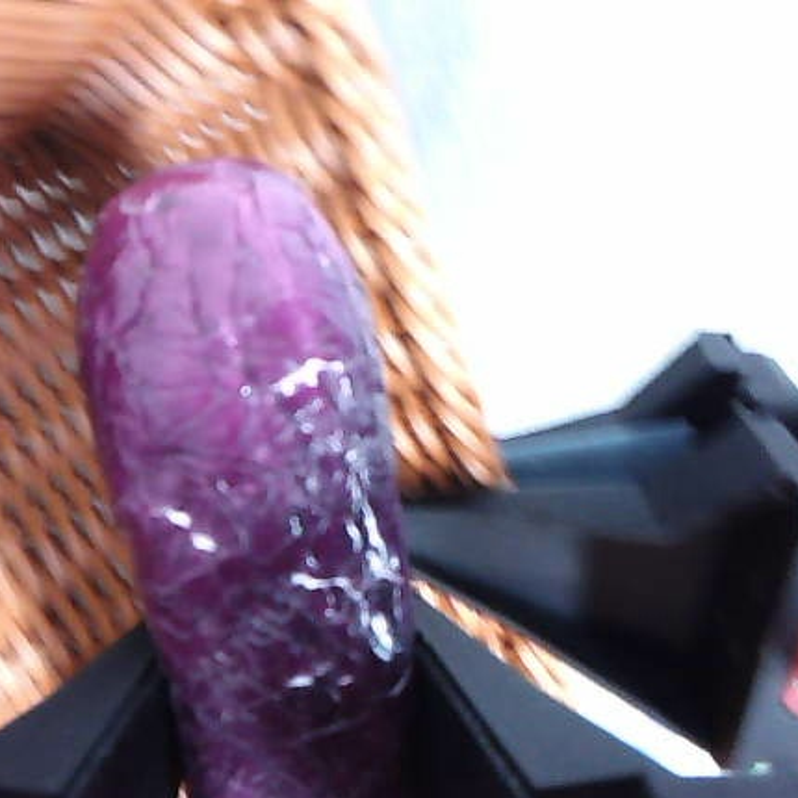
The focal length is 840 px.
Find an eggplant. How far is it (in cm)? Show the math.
Location: (247, 464)
Edge pixels: (131, 553), (399, 512)
Size in the image = sqrt((399 - 131)^2 + (553 - 512)^2) = 271 px
Actual size ≈ 3.0 cm
Depth = focal length * actual size / size in the image = 840 * 3.0 / 271 = 9.3 cm
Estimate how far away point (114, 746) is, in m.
0.08
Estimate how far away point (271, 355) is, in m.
0.08
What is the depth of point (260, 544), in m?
0.09
